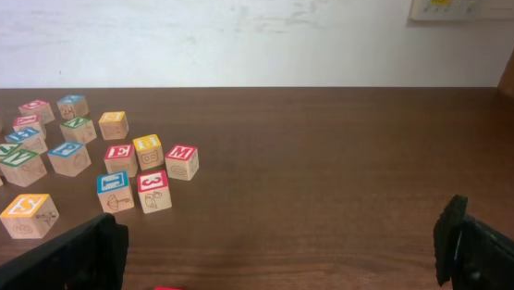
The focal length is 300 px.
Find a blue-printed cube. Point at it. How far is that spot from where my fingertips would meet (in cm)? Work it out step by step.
Where the fingertips would meet: pixel (264, 232), depth ≈ 9.5 cm
Blue-printed cube: pixel (67, 156), depth ≈ 36.2 cm
Ahead = object depth - fingertip depth = 36.2 - 9.5 = 26.7 cm
Right of the fingertips ≈ -24.0 cm
Down from the fingertips ≈ 0.6 cm
Straight-line distance = sqrt(ahead^2 + right^2 + down^2) = sqrt(26.7^2 + (-24.0)^2 + 0.6^2) = 35.9 cm
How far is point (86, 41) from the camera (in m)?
0.565
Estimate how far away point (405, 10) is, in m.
0.582
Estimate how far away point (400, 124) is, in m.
0.511
